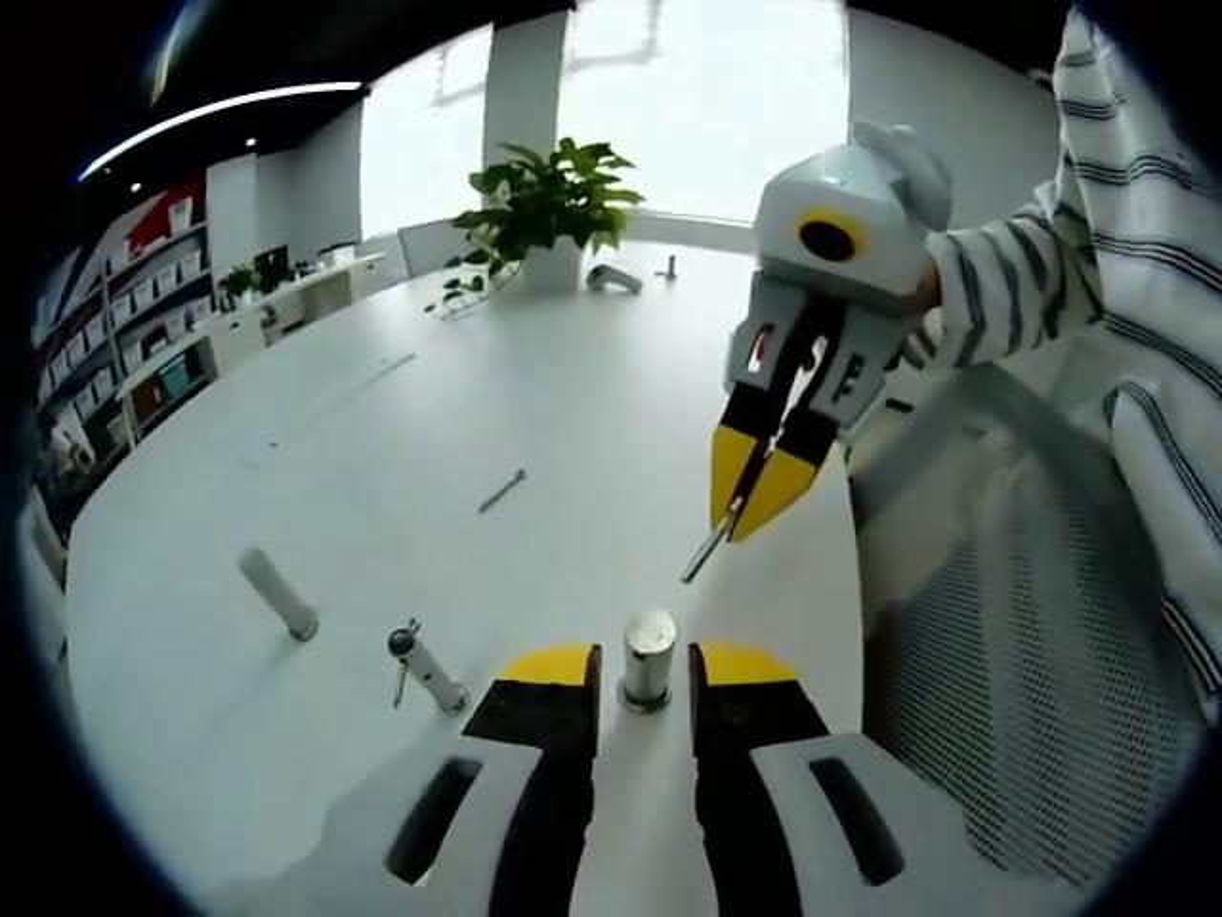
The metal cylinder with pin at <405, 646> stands 6.4 cm high.
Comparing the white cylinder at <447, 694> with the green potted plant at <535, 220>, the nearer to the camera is the white cylinder.
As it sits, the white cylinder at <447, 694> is 5.9 cm tall.
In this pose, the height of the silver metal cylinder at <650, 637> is 6.6 cm.
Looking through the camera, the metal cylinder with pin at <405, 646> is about 12.4 cm away.
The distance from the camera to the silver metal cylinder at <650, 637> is 13.7 cm.
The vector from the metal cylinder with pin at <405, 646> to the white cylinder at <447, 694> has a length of 4.4 cm.
